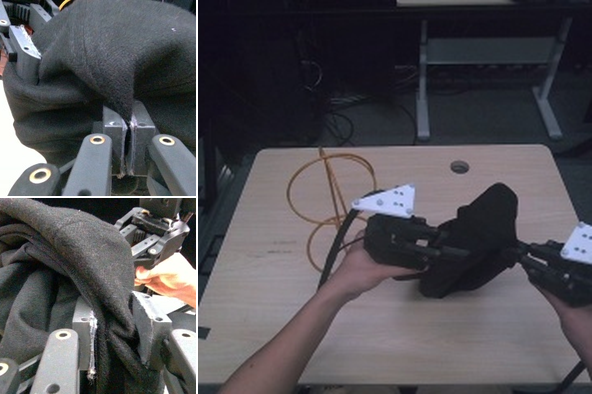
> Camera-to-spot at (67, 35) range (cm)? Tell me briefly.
Approximately 10.8 cm.
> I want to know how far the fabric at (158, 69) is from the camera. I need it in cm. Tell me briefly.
I'd say 8.4 cm.
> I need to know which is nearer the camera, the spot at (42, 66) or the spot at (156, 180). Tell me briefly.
The spot at (156, 180), by the look of it.
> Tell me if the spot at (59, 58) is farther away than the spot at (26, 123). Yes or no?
no
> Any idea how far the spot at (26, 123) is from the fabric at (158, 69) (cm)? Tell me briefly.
I'd say 8.7 cm.
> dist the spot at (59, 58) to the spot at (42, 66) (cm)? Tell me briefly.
They're about 1.5 cm apart.
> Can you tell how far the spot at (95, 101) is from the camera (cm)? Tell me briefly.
It's 10.2 cm away.
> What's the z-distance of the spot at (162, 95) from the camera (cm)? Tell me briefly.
Estimated at 9.2 cm.
